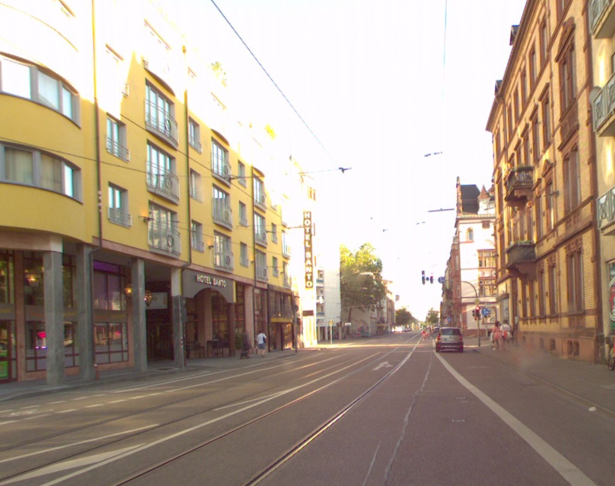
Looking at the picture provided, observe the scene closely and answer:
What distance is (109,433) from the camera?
10314mm

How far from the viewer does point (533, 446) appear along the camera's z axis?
6.06 metres

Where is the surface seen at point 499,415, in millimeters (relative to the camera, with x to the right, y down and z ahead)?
(3433, 3019, 8354)

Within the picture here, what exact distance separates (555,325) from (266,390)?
43.9 ft

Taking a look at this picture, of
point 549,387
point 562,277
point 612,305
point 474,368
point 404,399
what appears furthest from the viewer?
point 562,277

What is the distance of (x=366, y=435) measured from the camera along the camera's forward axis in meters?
7.57

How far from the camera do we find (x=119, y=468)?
23.2 ft

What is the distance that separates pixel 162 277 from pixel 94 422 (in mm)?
19525

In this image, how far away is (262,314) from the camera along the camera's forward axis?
40.3 m

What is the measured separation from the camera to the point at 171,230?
2742cm

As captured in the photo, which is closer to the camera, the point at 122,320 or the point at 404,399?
the point at 404,399

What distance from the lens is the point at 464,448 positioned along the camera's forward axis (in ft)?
20.5

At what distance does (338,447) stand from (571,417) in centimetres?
415

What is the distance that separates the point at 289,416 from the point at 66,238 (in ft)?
40.8

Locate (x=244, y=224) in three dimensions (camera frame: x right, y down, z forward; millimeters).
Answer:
(-3997, -1060, 37107)

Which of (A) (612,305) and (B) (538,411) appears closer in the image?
(B) (538,411)

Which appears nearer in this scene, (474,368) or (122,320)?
(474,368)

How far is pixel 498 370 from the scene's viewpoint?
656 inches

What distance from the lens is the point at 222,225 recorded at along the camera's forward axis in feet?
107

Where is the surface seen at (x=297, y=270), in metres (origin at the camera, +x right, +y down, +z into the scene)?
(-0.63, 2.78, 50.32)

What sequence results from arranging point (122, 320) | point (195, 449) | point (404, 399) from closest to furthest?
point (195, 449) → point (404, 399) → point (122, 320)

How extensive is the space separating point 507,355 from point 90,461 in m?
18.6

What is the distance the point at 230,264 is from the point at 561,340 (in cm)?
2091
